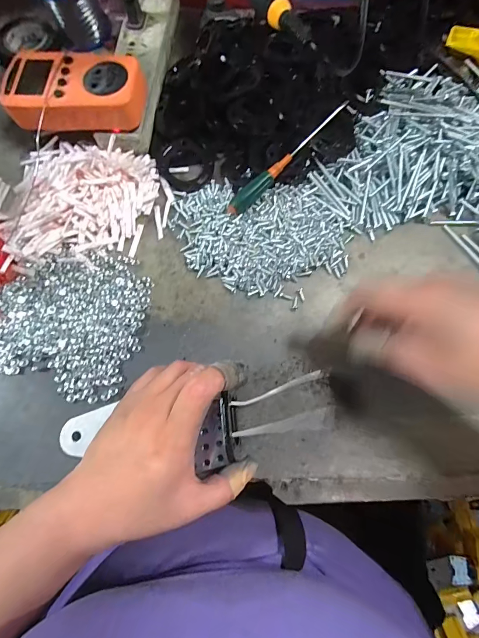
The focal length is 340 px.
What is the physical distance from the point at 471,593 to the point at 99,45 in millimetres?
1360

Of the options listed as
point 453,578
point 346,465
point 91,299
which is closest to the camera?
point 346,465

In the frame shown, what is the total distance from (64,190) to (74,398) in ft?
0.63

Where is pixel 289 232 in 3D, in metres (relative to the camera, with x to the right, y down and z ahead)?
(0.048, -0.084, 0.327)

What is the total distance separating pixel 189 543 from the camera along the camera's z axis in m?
0.31

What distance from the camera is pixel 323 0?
1.331ft

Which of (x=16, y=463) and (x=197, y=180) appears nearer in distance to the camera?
(x=16, y=463)

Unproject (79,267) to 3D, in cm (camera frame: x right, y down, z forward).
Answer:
(-15.3, -5.0, 32.6)

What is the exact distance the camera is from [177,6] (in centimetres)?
38.7

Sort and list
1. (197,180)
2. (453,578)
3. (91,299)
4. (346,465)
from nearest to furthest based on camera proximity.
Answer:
(346,465) → (91,299) → (197,180) → (453,578)

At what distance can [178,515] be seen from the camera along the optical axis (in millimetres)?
234

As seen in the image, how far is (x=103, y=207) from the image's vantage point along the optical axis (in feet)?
1.06

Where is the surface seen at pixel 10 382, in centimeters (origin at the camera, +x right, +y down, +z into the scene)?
(-20.3, 5.6, 30.5)

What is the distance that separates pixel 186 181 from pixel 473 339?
289 mm

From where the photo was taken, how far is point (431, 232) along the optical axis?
34.2 cm

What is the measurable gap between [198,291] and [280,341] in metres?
0.09

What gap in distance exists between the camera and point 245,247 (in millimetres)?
327

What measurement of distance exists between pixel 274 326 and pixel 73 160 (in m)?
0.25

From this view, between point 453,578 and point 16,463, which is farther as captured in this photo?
point 453,578

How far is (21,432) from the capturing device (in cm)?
29.5

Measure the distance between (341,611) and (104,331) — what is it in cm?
26.3

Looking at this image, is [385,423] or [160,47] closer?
[385,423]

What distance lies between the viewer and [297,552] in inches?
12.07
